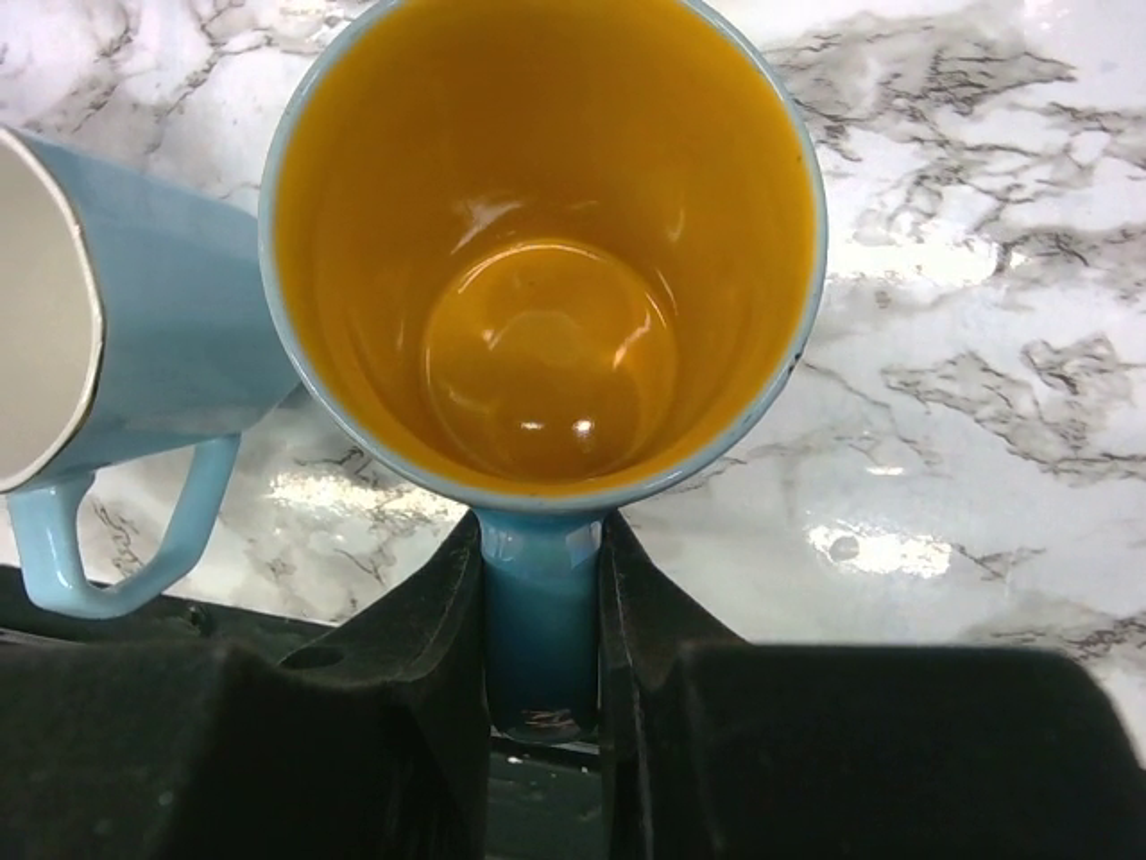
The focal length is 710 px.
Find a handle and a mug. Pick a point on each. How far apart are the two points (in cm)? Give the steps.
Handle: pixel (42, 511), depth: about 16.0 cm
Mug: pixel (140, 348), depth: about 15.1 cm
Offset in the image plane: about 4.6 cm
Depth offset = 16.0 - 15.1 = 0.9 cm
Straight-line distance = sqrt(offset in the image plane^2 + depth offset^2) = sqrt(4.6^2 + 0.9^2) = 4.7 cm
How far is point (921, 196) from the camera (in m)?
0.213
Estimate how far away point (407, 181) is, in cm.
12.9
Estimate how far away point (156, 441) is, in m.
0.177
